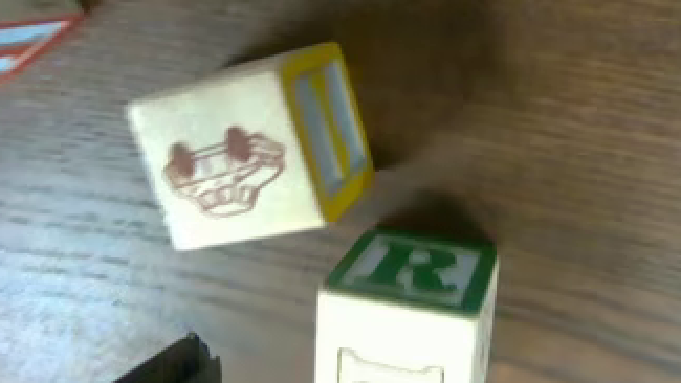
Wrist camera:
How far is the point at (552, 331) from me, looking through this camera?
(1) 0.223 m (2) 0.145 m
2

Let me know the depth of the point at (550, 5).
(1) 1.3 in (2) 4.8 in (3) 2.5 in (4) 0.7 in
2

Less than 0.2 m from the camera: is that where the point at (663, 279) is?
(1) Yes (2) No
1

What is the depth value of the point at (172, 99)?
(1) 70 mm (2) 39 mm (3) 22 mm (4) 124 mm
4

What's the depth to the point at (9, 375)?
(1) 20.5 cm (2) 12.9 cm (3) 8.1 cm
1

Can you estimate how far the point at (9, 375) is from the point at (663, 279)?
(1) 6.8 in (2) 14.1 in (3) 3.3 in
1

